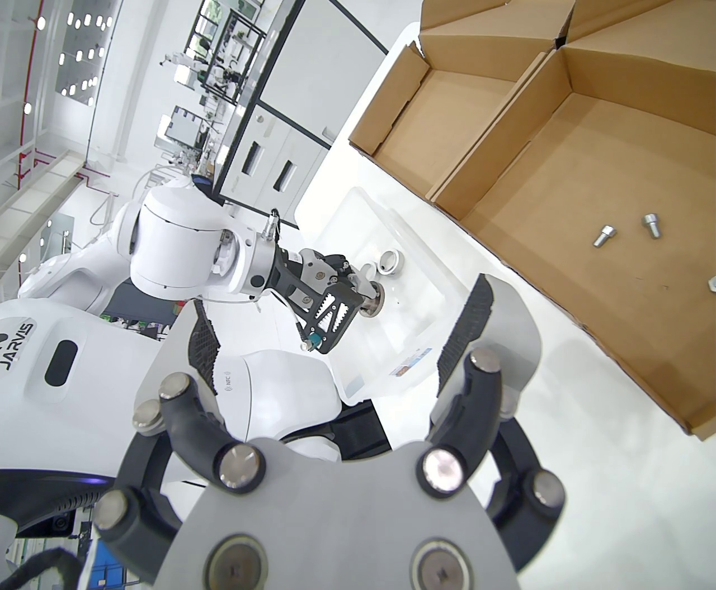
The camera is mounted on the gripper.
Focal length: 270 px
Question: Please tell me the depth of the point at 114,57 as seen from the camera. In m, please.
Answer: 4.67 m

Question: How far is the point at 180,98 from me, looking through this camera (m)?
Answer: 5.31 m

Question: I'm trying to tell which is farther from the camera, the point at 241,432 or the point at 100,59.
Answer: The point at 100,59

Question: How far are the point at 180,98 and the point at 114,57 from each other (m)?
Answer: 1.26 m

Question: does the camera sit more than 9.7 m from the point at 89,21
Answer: Nope

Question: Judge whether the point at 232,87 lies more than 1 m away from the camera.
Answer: Yep

